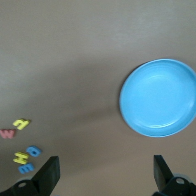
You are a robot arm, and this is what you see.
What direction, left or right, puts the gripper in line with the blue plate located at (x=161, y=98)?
Right for the blue plate located at (x=161, y=98).
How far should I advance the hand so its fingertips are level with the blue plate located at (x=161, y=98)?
Around 24.3 centimetres to go.
